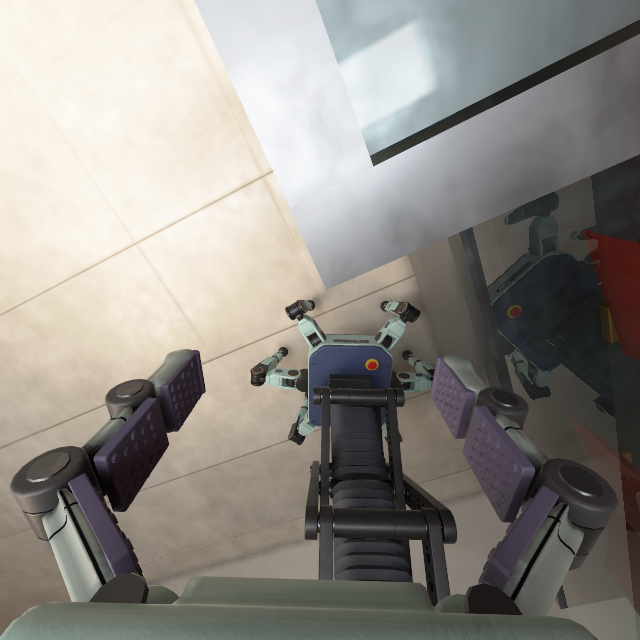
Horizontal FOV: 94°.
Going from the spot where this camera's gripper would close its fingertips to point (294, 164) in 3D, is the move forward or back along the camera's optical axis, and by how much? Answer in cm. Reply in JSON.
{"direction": "forward", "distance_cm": 5.3}

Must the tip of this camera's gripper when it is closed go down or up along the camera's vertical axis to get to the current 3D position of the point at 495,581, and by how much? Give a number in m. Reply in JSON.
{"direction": "down", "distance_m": 0.027}

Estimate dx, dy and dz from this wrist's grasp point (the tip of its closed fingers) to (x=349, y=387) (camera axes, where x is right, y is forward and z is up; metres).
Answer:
(0.109, 0.944, -0.222)

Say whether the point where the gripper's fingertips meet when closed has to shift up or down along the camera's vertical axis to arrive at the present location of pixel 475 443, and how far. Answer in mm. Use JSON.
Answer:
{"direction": "down", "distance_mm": 17}

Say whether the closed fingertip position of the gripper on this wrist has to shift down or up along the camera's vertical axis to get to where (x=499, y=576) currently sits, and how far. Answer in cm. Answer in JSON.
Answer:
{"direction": "down", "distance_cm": 2.5}

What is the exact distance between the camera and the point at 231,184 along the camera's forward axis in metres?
1.129

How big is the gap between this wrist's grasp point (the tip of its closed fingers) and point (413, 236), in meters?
0.118

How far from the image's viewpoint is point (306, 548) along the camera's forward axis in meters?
1.884

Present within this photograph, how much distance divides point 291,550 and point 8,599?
7.743 ft

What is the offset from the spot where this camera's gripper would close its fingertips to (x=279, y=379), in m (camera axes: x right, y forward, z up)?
(-0.157, 1.019, -0.208)

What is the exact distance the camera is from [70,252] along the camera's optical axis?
1.241m

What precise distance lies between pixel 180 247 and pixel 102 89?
1.846ft

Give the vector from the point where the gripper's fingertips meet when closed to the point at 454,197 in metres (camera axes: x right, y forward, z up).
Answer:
(0.086, 0.050, 0.102)

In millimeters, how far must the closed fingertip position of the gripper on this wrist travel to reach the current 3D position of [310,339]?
957

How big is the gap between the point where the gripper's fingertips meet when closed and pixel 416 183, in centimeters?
13.4

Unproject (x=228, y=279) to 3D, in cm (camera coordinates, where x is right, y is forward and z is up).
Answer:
(-39.4, 127.3, 17.4)

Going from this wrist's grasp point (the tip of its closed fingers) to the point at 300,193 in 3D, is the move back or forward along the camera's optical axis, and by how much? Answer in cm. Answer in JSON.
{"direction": "forward", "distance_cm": 6.0}

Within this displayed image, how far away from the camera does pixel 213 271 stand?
126.1 cm

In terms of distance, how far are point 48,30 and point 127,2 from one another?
284 millimetres

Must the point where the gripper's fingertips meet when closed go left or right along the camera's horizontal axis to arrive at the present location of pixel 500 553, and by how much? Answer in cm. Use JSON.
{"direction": "right", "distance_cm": 3.7}
